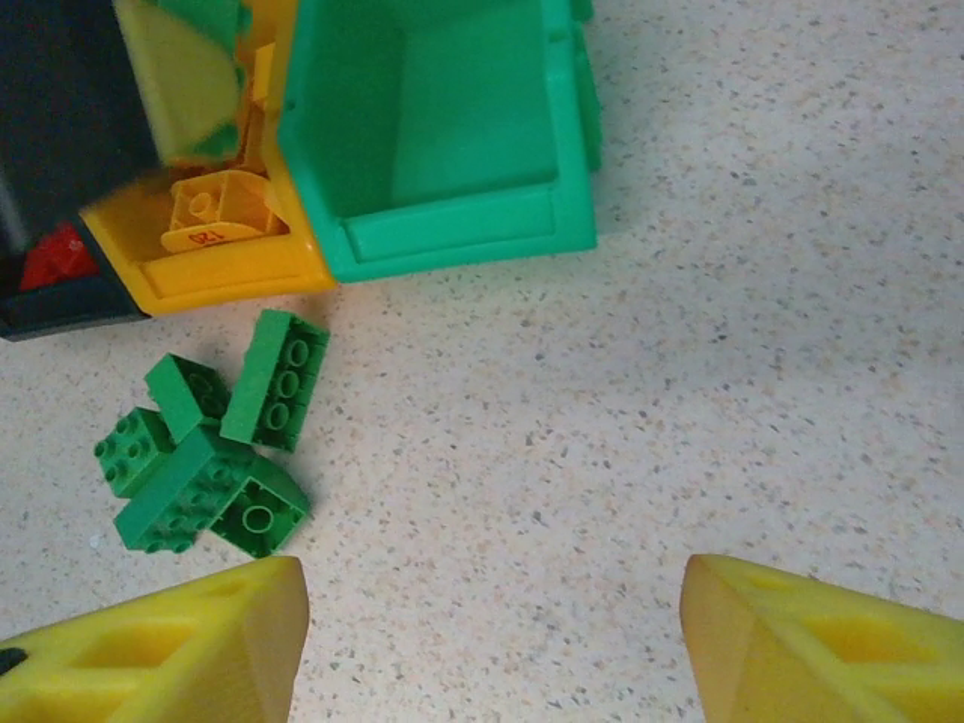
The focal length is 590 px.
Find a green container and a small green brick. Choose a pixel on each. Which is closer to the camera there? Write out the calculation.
Green container: at (440, 128), depth: about 31.1 cm
Small green brick: at (286, 353), depth: about 27.8 cm
Comparison: 27.8 < 31.1
Answer: small green brick
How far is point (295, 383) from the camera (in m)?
0.284
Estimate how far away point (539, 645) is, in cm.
22.5
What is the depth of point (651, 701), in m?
0.206
